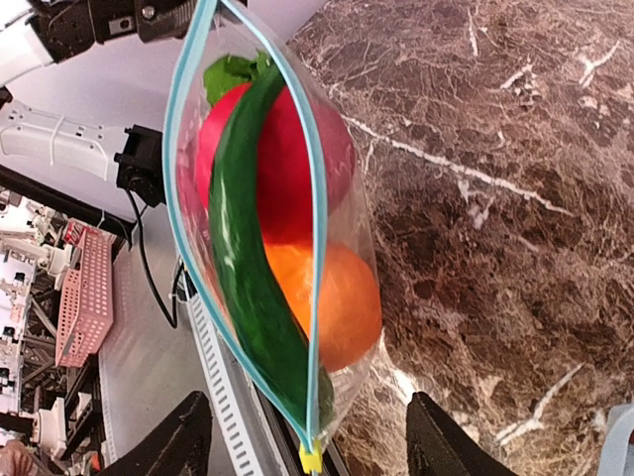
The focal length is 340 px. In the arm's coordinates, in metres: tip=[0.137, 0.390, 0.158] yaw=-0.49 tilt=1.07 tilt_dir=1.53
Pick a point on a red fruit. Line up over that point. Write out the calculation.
Red fruit: at (284, 198)
Where the gripper would land: (448, 394)
Error right in the picture ≈ 0.000 m
Error up in the picture ≈ 0.067 m
Picture right, in the arm's axes = (cos(yaw), sin(yaw)) = (cos(-0.49), sin(-0.49)) = (0.882, -0.471)
Picture up, in the arm's axes = (-sin(yaw), cos(yaw)) = (0.471, 0.882)
Move = error right × picture right + error up × picture up = 0.000 × (0.882, -0.471) + 0.067 × (0.471, 0.882) = (0.032, 0.059) m
New position = tip + move = (0.137, 0.390) + (0.032, 0.059) = (0.169, 0.449) m
Length of the move = √(0.032² + 0.059²) = 0.067 m
Lined up before moving (within 0.02 m)? 0.067 ≥ 0.02, so no
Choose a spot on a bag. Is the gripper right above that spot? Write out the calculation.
Bag: at (263, 174)
Where the gripper would land: (448, 394)
Error right in the picture ≈ -0.001 m
Error up in the picture ≈ 0.074 m
Picture right, in the arm's axes = (cos(yaw), sin(yaw)) = (cos(-0.49), sin(-0.49)) = (0.882, -0.471)
Picture up, in the arm's axes = (-sin(yaw), cos(yaw)) = (0.471, 0.882)
Move = error right × picture right + error up × picture up = -0.001 × (0.882, -0.471) + 0.074 × (0.471, 0.882) = (0.034, 0.066) m
New position = tip + move = (0.137, 0.390) + (0.034, 0.066) = (0.171, 0.456) m
Length of the move = √(0.034² + 0.066²) = 0.074 m
Lined up (within 0.02 m)? 0.074 ≥ 0.02, so no
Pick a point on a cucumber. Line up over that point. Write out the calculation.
Cucumber: at (269, 334)
Where the gripper would land: (448, 394)
Error right in the picture ≈ -0.012 m
Error up in the picture ≈ 0.024 m
Picture right, in the arm's axes = (cos(yaw), sin(yaw)) = (cos(-0.49), sin(-0.49)) = (0.882, -0.471)
Picture up, in the arm's axes = (-sin(yaw), cos(yaw)) = (0.471, 0.882)
Move = error right × picture right + error up × picture up = -0.012 × (0.882, -0.471) + 0.024 × (0.471, 0.882) = (0.001, 0.027) m
New position = tip + move = (0.137, 0.390) + (0.001, 0.027) = (0.138, 0.417) m
Length of the move = √(0.001² + 0.027²) = 0.027 m
Lined up before moving (within 0.02 m)? 0.027 ≥ 0.02, so no
